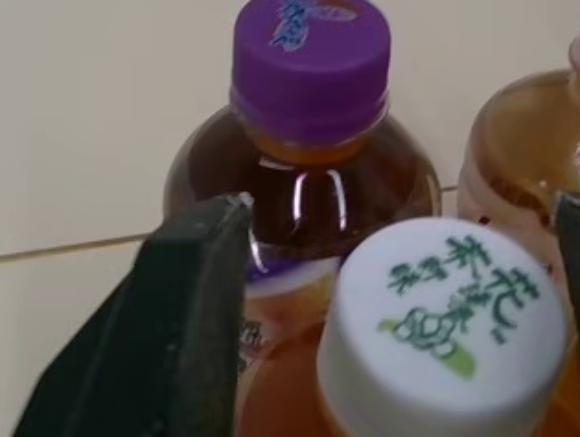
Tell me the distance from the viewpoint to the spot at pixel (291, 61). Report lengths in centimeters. It's 12.2 cm away.
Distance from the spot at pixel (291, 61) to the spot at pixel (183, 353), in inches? Roughly 2.7 in in a straight line.
